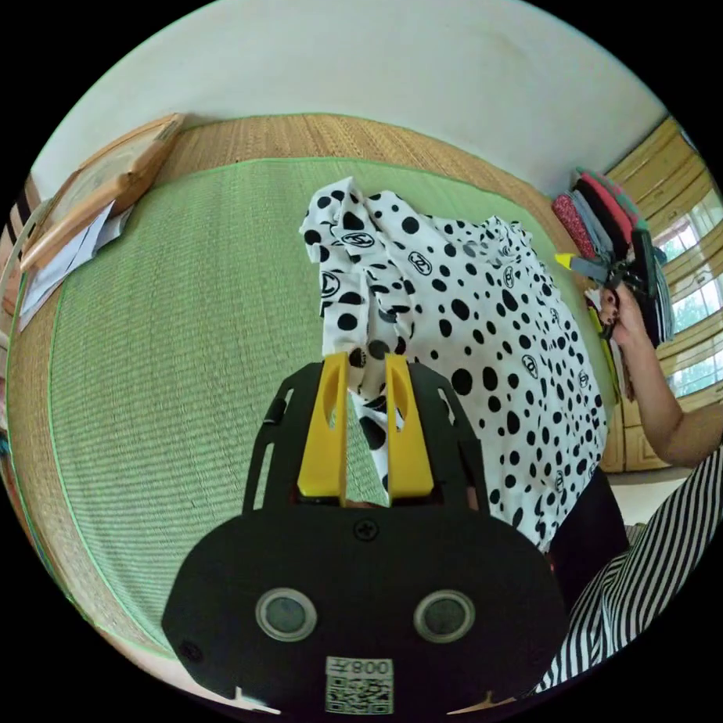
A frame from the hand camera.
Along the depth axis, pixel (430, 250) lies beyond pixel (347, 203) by 0.054 m.
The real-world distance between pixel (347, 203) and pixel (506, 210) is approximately 0.489 m.
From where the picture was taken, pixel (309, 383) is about 0.100 m away.
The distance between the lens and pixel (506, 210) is 0.412 m.
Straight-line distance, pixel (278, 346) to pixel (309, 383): 0.101 m.
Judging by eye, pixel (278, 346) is 0.185 m from the camera.
